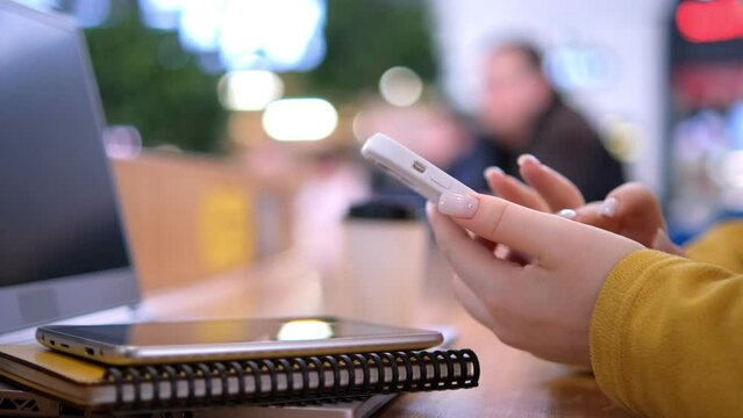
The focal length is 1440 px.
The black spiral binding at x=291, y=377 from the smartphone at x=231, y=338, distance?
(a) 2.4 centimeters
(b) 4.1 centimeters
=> b
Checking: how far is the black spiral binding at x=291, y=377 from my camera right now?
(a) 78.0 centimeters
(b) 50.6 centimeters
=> b
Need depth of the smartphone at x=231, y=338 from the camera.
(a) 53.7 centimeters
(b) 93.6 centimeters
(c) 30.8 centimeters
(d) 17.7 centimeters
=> a
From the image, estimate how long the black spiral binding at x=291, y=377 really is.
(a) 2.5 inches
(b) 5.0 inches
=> b
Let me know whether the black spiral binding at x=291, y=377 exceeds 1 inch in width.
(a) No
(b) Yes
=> a
